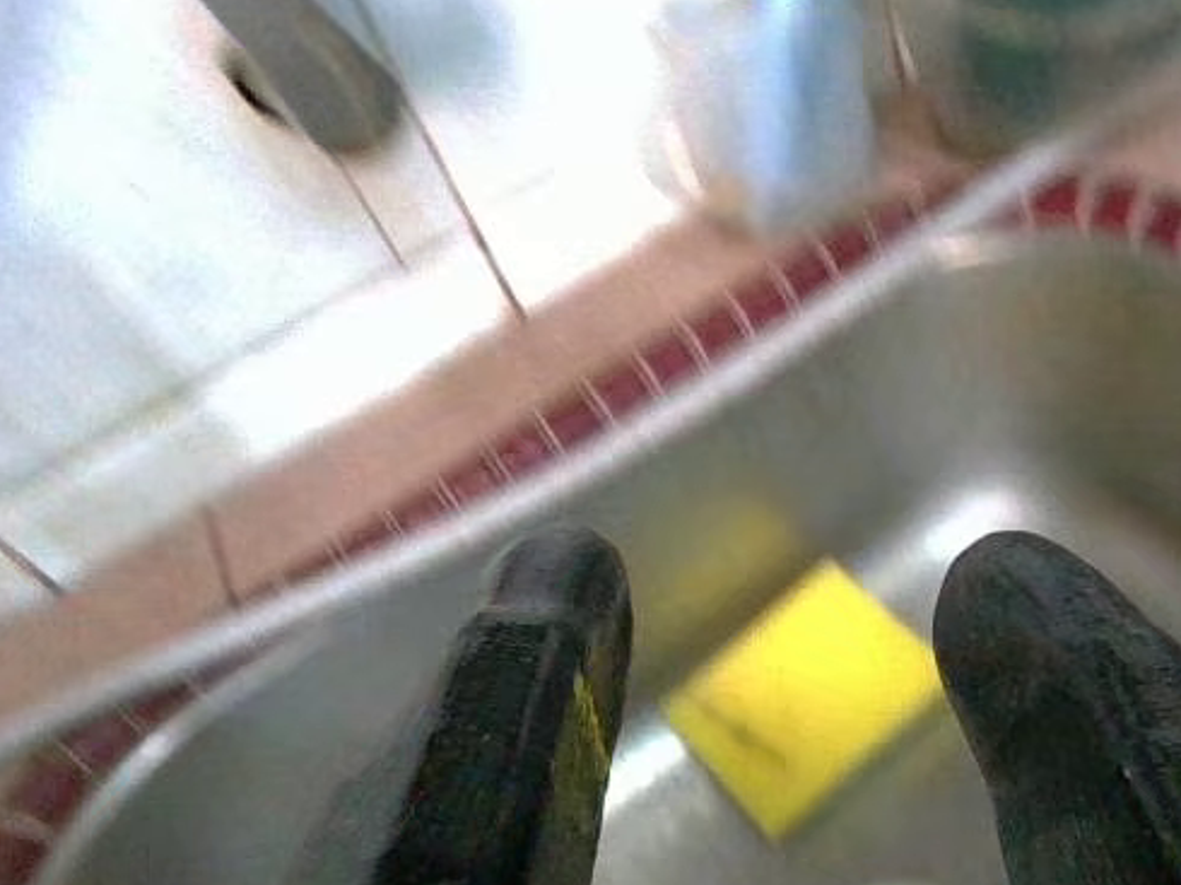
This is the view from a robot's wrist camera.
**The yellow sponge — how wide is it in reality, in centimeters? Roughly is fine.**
9 centimeters

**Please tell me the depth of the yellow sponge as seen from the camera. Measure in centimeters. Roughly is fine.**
38 centimeters

